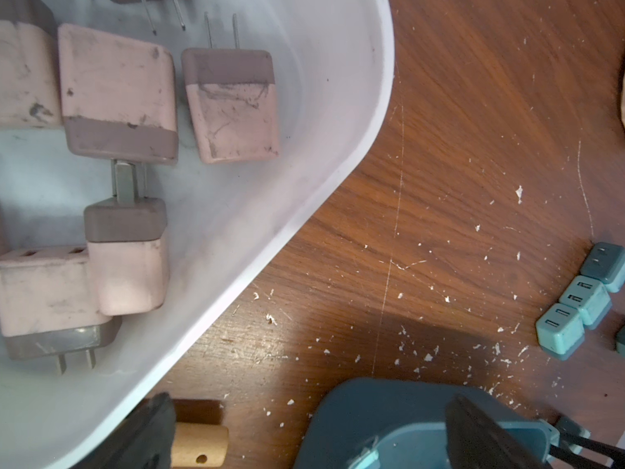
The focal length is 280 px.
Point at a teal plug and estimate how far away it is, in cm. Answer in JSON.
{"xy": [585, 296], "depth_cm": 30.8}
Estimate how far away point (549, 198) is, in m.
0.276
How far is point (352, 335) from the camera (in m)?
0.228
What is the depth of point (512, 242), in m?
0.272
